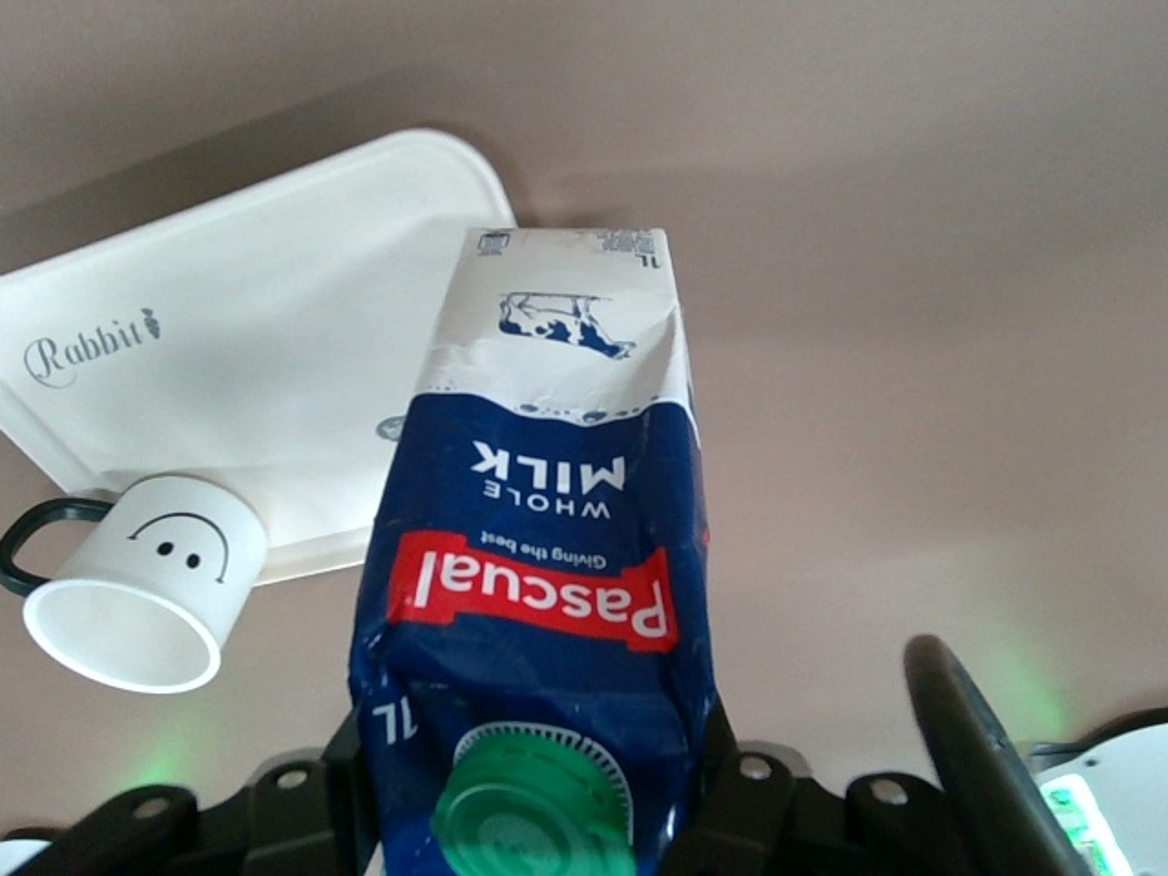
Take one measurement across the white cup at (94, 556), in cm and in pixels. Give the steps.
Real span ≈ 12.9 cm
Opposite edges: (17, 523), (235, 617)
Apparent span = √((235 − 17)² + (617 − 523)²) = 237 px
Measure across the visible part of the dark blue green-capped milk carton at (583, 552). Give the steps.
Real span ≈ 6.6 cm
Opposite edges: (369, 552), (705, 552)
Apparent span = 705 − 369 = 336 px
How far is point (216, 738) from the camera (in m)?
0.600
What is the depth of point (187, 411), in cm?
38.4
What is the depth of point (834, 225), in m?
0.315
